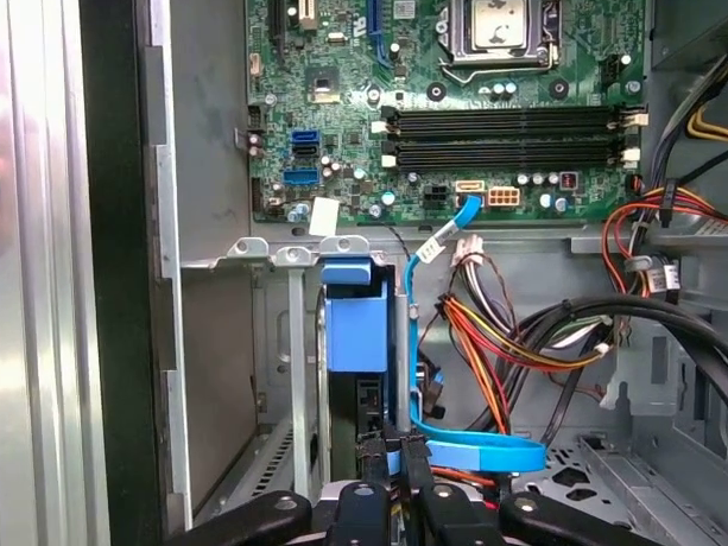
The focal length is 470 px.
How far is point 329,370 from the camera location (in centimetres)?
17.0

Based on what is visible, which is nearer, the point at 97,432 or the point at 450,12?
the point at 450,12

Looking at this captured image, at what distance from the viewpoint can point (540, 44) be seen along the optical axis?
289 mm

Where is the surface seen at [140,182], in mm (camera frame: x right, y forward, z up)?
(-73, 153, 30)

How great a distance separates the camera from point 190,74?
0.232 m

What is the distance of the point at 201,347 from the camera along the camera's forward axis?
0.765ft

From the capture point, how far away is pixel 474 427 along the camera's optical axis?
0.823 ft

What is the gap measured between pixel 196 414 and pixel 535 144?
0.808 feet

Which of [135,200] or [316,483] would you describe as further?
[316,483]

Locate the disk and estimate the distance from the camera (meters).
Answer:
(356,331), 0.167 meters

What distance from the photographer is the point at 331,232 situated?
0.251 metres

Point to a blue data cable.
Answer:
[457, 443]

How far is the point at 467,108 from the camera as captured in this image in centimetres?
29.6

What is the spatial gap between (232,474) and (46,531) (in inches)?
8.61

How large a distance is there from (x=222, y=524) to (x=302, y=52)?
283 millimetres

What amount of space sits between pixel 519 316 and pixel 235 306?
18.5 cm

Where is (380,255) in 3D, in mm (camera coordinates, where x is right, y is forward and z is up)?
(6, 171, 6)

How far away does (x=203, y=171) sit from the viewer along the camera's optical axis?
246mm

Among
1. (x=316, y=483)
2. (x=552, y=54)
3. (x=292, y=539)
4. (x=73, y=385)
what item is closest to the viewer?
(x=292, y=539)
